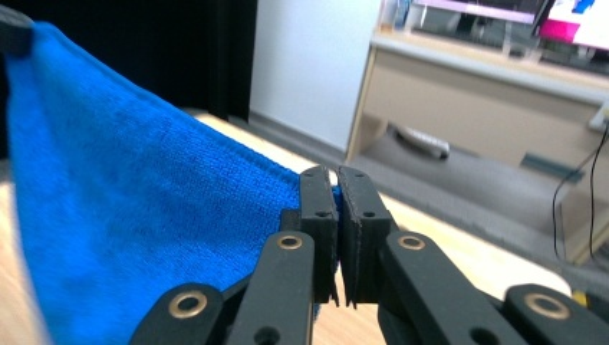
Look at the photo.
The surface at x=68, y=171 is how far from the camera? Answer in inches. 7.4 in
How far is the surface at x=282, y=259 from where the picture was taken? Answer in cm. 6.4 cm
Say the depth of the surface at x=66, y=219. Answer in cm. 17.5 cm
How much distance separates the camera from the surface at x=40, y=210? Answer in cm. 17.6 cm
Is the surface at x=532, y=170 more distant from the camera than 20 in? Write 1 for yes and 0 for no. 1
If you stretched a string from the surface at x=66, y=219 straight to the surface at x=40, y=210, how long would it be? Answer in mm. 17 mm
